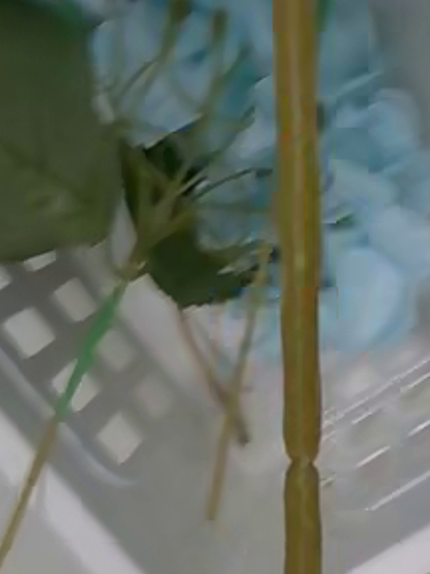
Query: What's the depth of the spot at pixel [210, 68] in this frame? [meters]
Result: 0.27 meters
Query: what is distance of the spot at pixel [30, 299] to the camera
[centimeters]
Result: 31 centimeters
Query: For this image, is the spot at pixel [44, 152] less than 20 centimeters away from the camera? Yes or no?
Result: No
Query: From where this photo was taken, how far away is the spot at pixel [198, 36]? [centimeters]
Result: 27 centimeters
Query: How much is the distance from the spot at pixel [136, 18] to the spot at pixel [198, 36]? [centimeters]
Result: 2 centimeters
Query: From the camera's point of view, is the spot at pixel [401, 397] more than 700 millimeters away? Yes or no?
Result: No
